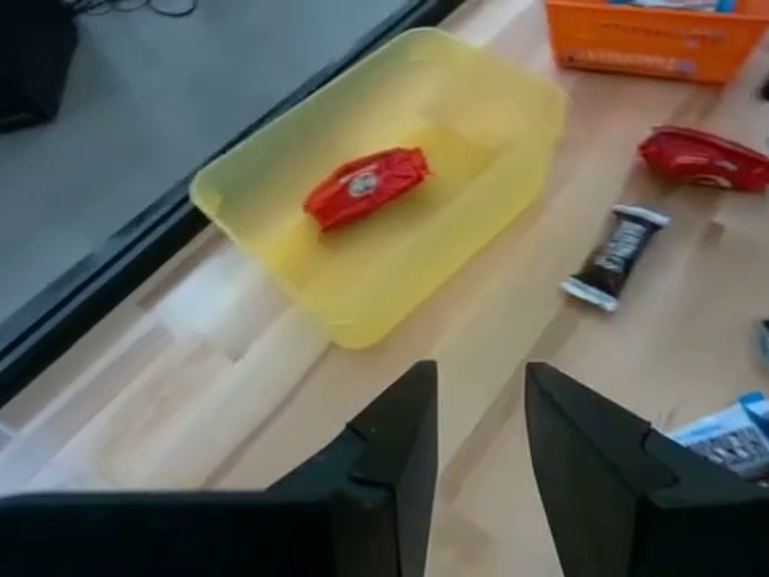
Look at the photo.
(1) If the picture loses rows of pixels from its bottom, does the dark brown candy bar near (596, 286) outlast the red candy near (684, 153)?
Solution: no
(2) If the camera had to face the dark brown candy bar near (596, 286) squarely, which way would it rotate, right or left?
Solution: right
